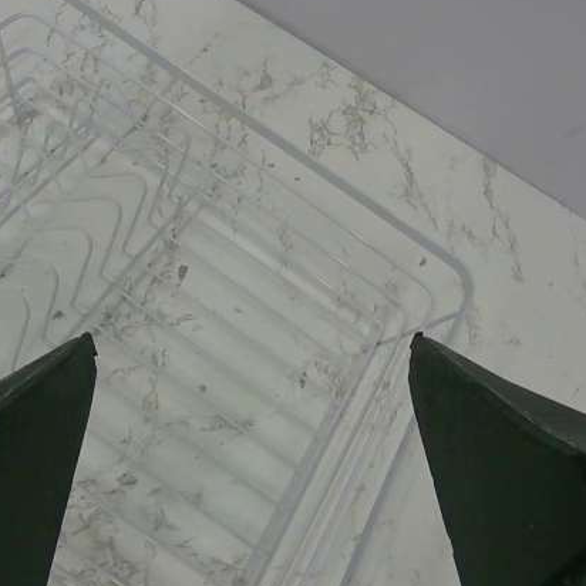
How much approach distance remains between the fingertips and the dish rack @ (x=30, y=185)?
[A] 265 mm [B] 128 mm [C] 62 mm [D] 545 mm
A

Would a move to the left bring the gripper in line with the dish rack @ (x=30, y=185)?
[A] Yes [B] No
A

